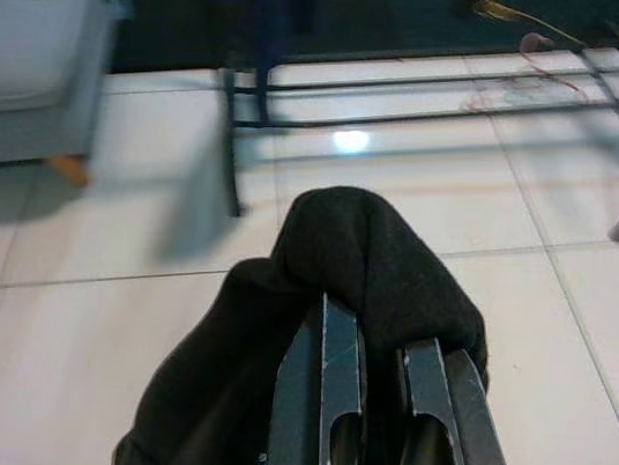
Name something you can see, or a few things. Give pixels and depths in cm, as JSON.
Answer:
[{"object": "crumpled black cloth garment", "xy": [351, 285], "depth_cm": 8.8}]

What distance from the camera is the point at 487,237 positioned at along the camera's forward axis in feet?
3.039

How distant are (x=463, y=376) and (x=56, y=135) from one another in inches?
35.81

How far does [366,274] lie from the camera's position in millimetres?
89

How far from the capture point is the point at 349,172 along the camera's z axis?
1012 millimetres

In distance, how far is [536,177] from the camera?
1.010 metres

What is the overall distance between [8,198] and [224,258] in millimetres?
472

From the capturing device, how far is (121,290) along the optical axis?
34.45 inches

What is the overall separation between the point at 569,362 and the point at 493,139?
20.37 inches

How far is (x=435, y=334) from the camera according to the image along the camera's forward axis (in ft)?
0.265

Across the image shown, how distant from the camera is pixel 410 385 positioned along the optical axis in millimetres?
71

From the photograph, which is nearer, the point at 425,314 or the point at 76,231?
the point at 425,314

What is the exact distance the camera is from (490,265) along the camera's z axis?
2.931ft

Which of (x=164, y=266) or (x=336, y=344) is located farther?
(x=164, y=266)

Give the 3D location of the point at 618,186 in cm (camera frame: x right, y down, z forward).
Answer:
(67.3, -9.9, 99.5)

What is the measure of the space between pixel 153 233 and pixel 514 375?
707 millimetres

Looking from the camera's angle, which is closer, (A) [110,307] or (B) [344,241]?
(B) [344,241]

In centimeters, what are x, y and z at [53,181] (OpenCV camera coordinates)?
(-53.3, -10.8, 100.7)
